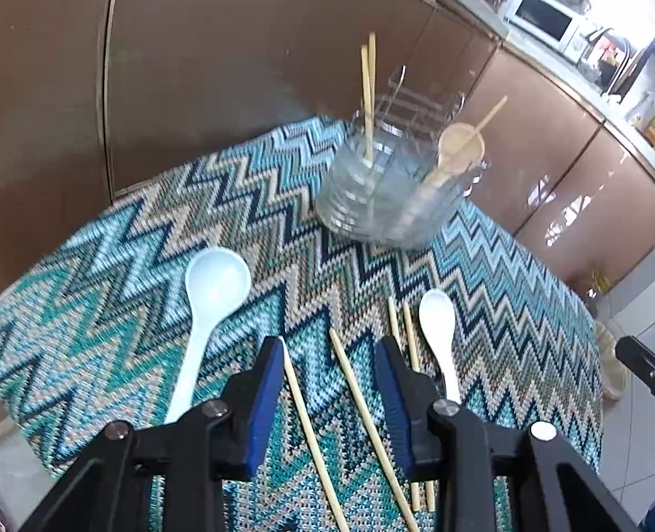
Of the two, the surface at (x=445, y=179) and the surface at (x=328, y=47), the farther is the surface at (x=328, y=47).
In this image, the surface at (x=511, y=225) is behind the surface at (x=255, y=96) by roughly 76.3 centimeters.
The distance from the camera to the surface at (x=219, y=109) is 35.0 centimeters.
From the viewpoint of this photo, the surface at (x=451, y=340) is 29.6 centimeters away.
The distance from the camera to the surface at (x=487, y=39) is 75.0 centimeters.
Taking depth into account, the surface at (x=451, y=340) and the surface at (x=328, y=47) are 40.7 centimeters apart.
